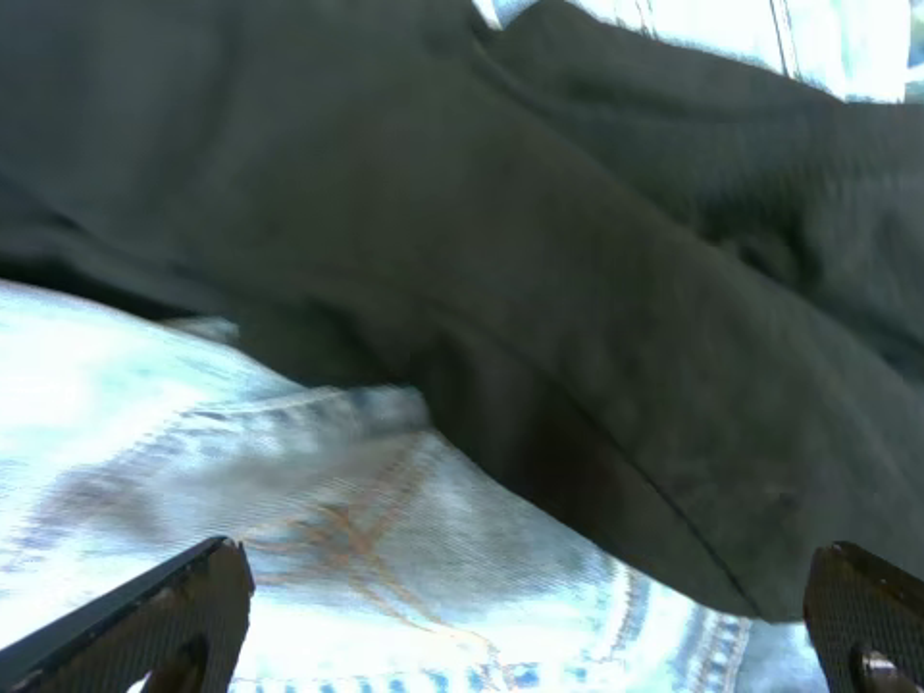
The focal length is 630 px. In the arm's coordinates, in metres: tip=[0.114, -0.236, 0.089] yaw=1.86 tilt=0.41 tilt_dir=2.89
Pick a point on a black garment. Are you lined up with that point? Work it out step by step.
Black garment: pixel (547, 220)
Spot straight below the gripper: (478, 476)
Error right in the picture ≈ 0.015 m
Error up in the picture ≈ 0.059 m
Picture right, in the arm's axes = (cos(yaw), sin(yaw)) = (cos(1.86), sin(1.86)) = (-0.285, 0.958)
Picture up, in the arm's axes = (-sin(yaw), cos(yaw)) = (-0.958, -0.285)
Move = error right × picture right + error up × picture up = 0.015 × (-0.285, 0.958) + 0.059 × (-0.958, -0.285) = (-0.061, -0.002) m
Target = tip + move = (0.114, -0.236) + (-0.061, -0.002) = (0.053, -0.238) m
Length of the move = √((-0.061)² + (-0.002)²) = 0.061 m
Lined up (within 0.02 m)? 0.061 ≥ 0.02, so no
